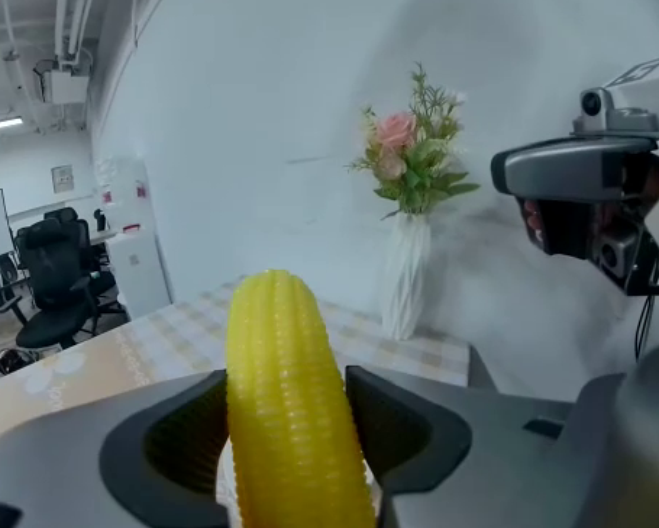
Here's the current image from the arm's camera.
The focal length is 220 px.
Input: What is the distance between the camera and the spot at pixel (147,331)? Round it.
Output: 34 cm
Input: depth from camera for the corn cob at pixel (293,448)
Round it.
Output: 6 cm
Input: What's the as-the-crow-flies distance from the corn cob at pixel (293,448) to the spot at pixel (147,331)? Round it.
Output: 47 cm
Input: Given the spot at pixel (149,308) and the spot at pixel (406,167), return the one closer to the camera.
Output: The spot at pixel (406,167)
